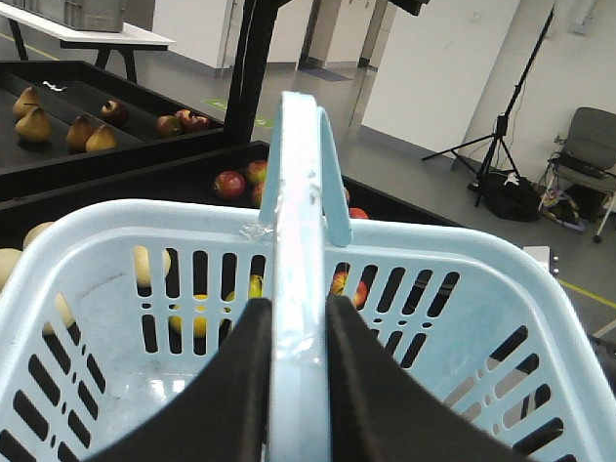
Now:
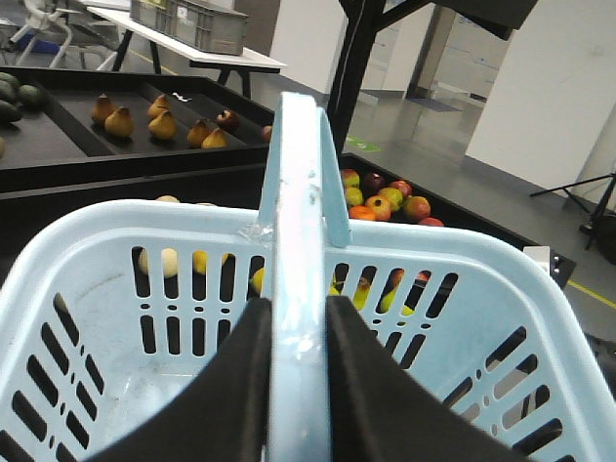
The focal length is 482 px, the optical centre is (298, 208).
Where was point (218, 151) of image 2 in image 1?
[109, 154]
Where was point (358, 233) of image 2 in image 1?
moved
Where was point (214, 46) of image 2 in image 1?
[88, 23]
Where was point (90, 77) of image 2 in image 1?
out of view
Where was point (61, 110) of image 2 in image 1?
out of view
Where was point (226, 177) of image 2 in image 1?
[123, 185]
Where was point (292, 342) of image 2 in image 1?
moved
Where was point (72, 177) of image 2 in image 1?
out of view
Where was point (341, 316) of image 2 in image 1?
on the gripper
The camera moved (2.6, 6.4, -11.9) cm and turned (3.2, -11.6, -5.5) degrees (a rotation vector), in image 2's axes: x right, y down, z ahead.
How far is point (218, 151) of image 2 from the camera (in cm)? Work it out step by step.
Match in image 1: (109, 154)
Lens distortion: small
Corrected for the turn = (109, 154) rotated by (-3.2, 11.6, 5.5) degrees = (220, 171)
Disparity in y = 171 - 151 = 20 px
Pixels from centre = 171 - 208 = -37 px
Depth = (focal length · move down - pixels from centre · move ahead) / disparity = (482 · 6.4 - (-37) · (-11.9)) / 20 = (3084.8 - 440.3) / 20 = 2644.5 / 20 = 132.2 cm
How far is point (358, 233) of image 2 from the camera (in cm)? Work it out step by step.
Match in image 1: it moved, so can't triangulate
Estimated depth ≈ 27.2 cm
